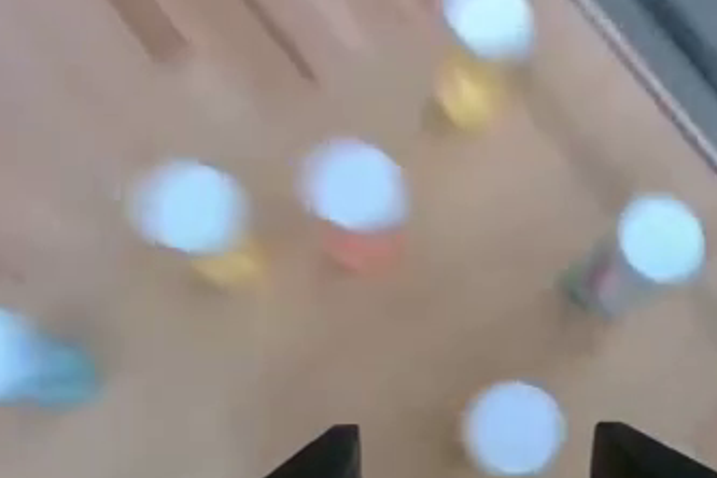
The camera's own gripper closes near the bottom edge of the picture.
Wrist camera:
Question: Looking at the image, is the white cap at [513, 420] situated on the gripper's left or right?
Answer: right

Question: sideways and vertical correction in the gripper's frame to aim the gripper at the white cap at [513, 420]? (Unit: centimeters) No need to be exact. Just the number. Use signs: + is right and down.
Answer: 1, 4

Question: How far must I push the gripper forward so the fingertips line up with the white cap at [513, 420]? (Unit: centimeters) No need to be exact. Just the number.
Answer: 8

